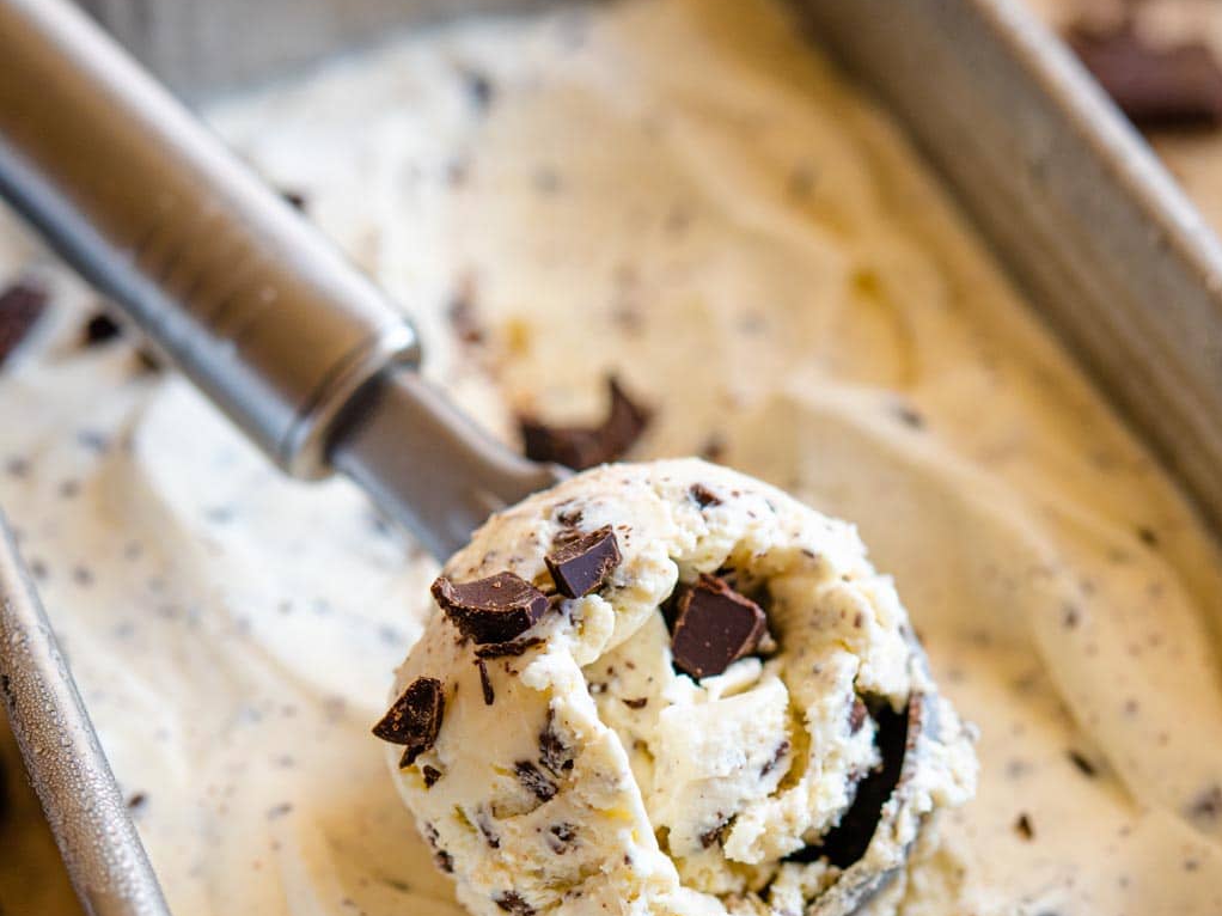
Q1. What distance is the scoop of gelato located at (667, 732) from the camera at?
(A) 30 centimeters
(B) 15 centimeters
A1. (A) 30 centimeters

